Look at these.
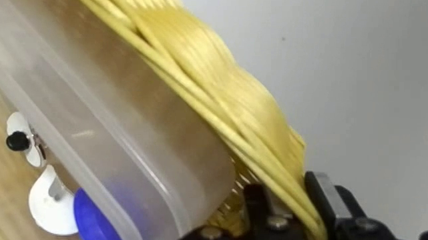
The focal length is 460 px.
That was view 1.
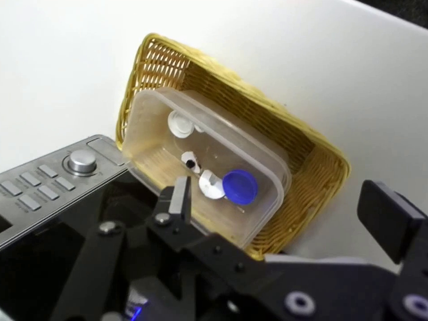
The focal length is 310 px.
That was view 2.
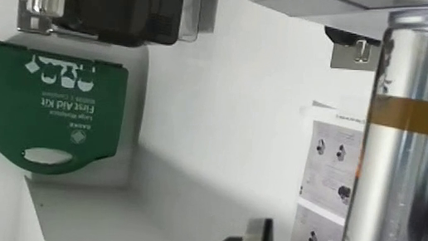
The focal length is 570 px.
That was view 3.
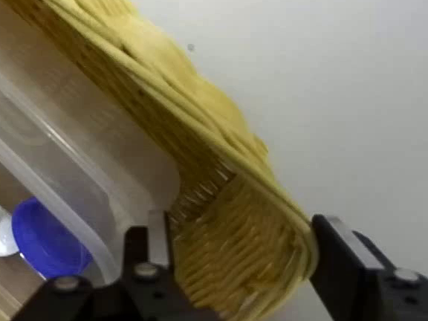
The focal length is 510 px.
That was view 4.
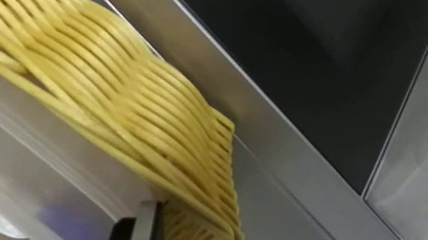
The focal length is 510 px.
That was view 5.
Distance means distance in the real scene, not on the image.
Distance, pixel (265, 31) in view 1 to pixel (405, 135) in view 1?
about 0.147 metres
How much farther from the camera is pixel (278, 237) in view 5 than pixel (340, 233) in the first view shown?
0.100 metres
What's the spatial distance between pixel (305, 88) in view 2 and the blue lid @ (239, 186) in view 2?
about 0.129 metres
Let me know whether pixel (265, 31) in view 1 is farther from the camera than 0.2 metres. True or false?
true
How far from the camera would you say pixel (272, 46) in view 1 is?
about 0.412 metres
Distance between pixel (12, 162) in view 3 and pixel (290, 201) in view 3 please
about 1.063 metres
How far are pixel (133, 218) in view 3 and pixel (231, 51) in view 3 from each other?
about 0.535 metres
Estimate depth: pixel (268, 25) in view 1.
about 0.408 metres
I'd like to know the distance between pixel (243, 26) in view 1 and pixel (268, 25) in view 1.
about 0.023 metres
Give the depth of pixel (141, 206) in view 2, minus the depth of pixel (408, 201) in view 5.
0.151 metres
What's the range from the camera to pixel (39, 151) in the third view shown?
about 1.633 metres
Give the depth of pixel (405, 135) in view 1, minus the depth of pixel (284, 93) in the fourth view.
0.149 metres
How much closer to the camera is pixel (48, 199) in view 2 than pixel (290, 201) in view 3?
0.537 metres
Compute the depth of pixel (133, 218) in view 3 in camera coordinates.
about 1.451 metres
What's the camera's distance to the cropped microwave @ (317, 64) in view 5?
about 0.227 metres
